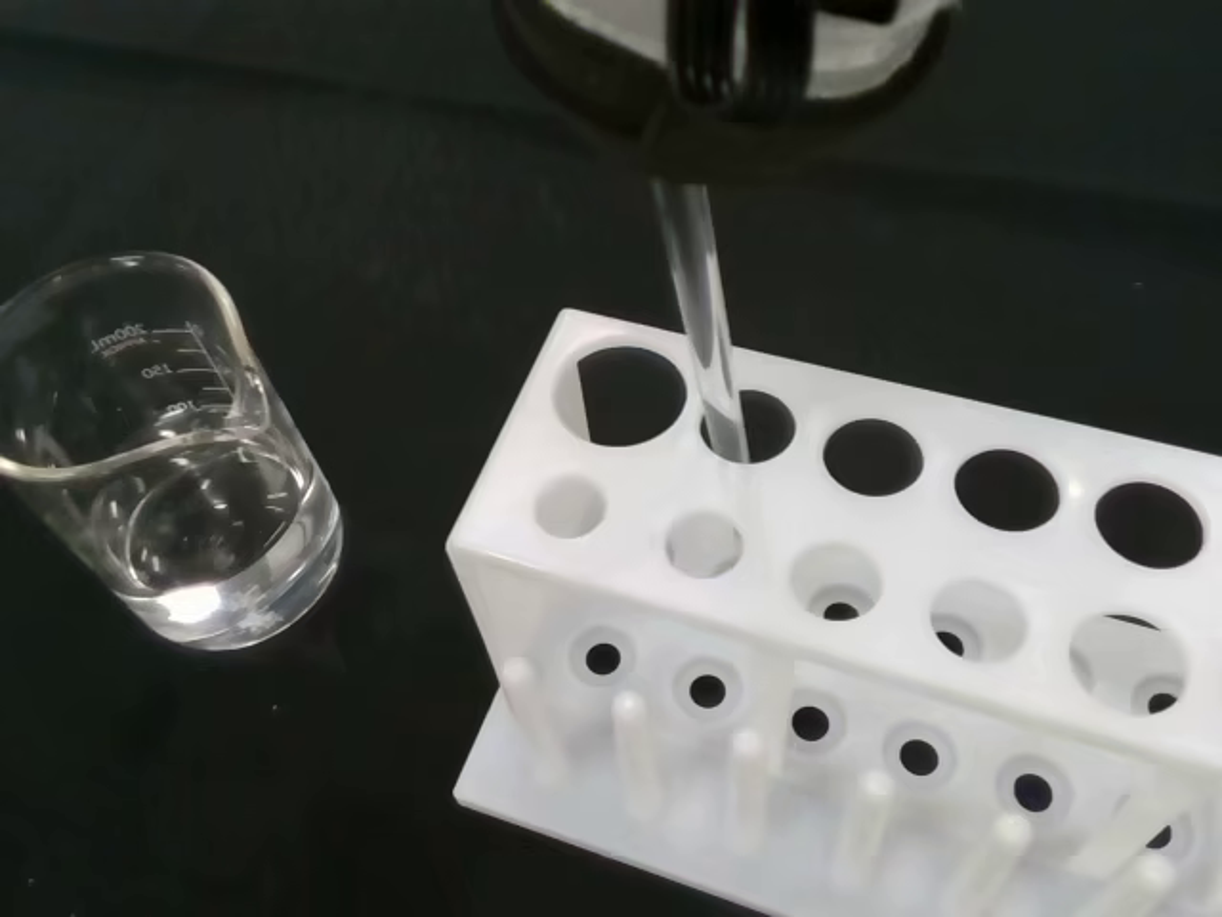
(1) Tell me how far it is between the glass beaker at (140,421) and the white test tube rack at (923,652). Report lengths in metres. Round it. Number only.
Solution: 0.23
